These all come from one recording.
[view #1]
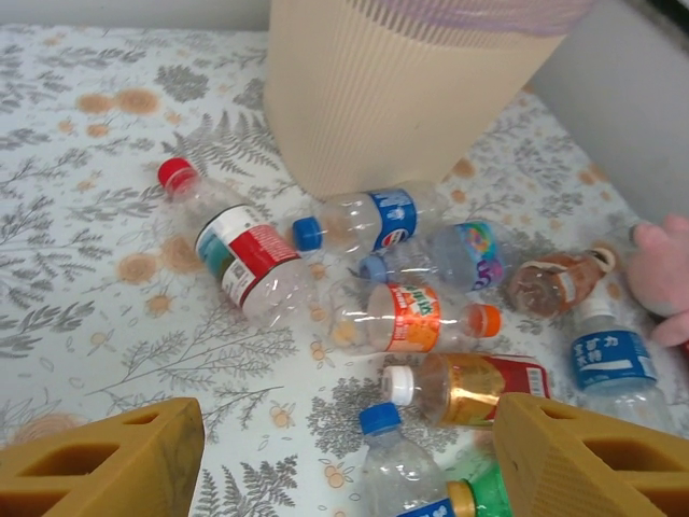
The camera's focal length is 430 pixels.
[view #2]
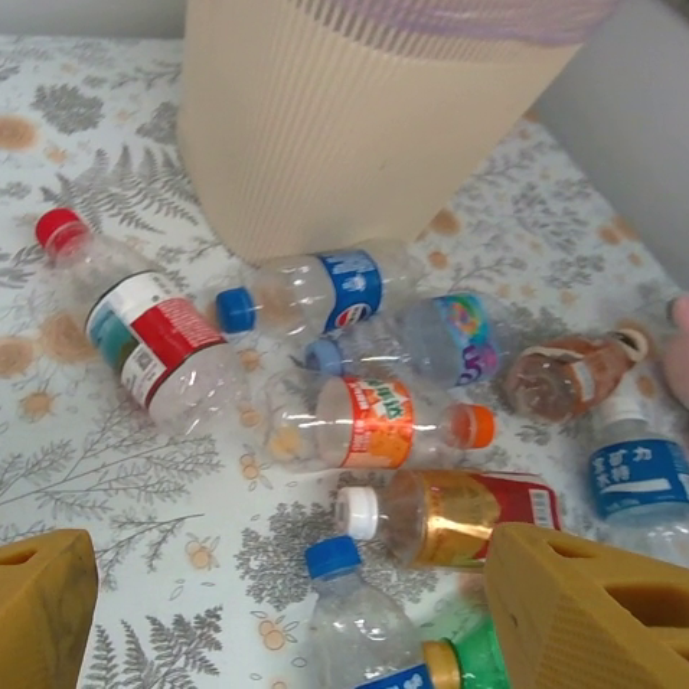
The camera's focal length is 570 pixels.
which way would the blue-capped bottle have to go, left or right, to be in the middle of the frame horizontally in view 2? Left
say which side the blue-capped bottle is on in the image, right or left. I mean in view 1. Right
